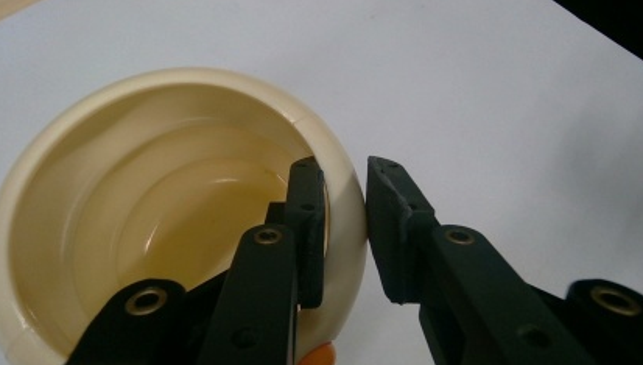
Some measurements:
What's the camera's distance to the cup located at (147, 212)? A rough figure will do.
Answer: Approximately 15 centimetres.
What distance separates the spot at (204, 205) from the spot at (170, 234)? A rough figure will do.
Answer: Approximately 2 centimetres.
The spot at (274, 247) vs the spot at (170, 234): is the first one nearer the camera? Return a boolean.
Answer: True
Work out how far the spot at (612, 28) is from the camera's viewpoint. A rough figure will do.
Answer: Approximately 32 centimetres.
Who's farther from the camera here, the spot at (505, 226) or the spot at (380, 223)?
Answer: The spot at (505, 226).
